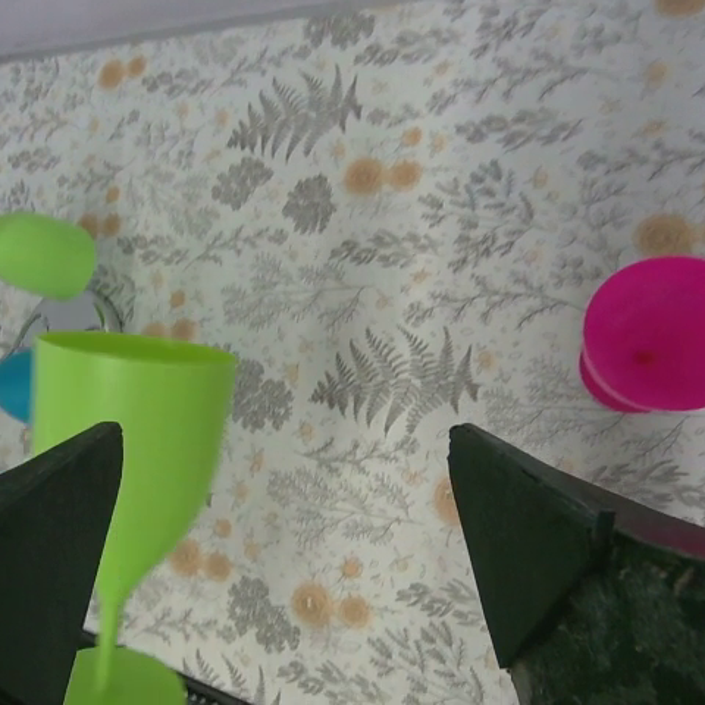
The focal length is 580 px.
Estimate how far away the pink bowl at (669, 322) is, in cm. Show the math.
True size ≈ 8.1 cm
Opposite edges: (666, 257), (666, 410)
Size in the image = 410 − 257 = 153 px
Depth = focal length × true size ÷ size in the image = 580 × 8.1 ÷ 153 = 30.7 cm
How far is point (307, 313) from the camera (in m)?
0.575
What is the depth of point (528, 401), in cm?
47.9
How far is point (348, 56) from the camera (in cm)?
58.7
